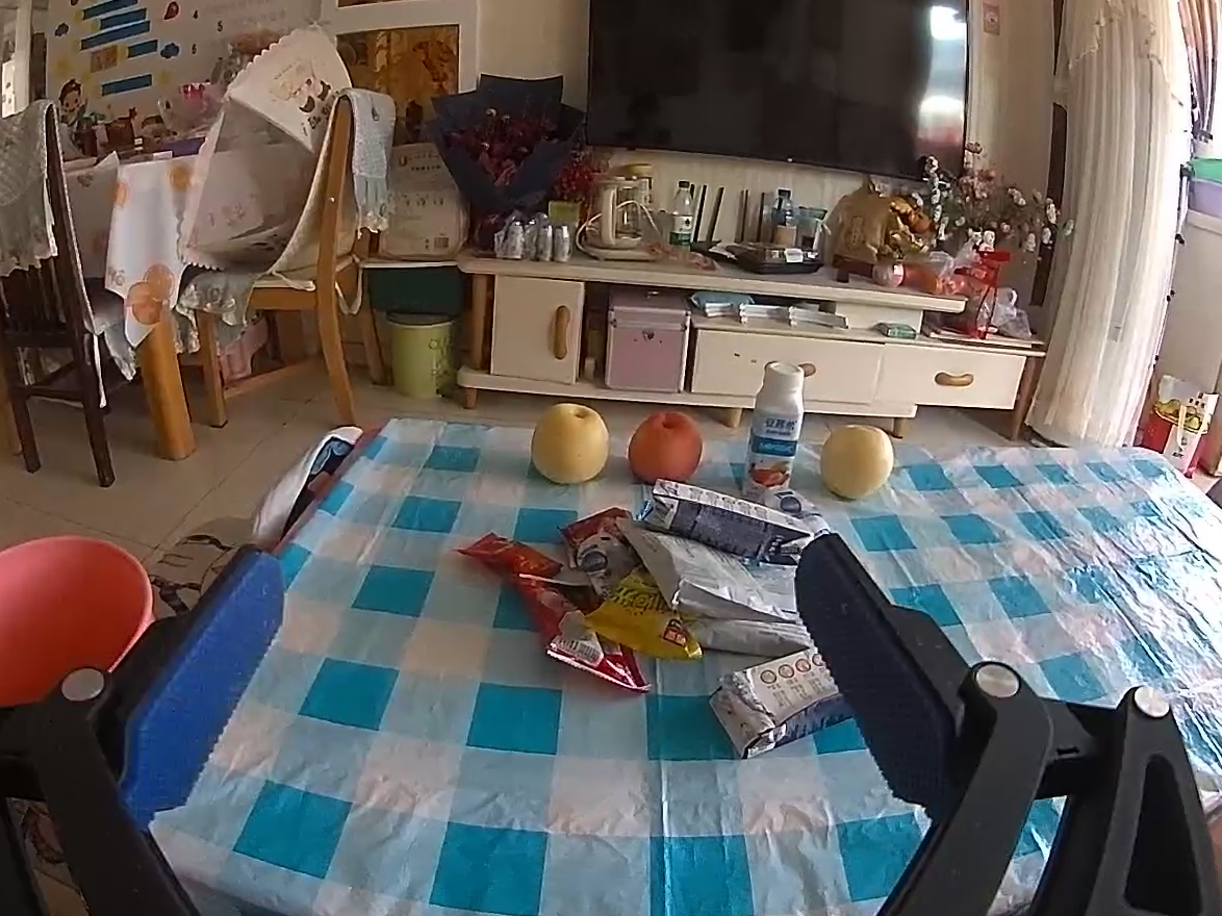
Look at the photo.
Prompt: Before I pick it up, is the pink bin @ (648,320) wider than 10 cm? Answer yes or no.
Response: Yes.

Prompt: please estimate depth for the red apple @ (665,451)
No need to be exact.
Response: ~63 cm.

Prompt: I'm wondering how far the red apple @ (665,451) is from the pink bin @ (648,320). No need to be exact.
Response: ~106 cm.

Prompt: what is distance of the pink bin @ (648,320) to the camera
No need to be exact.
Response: ~166 cm.

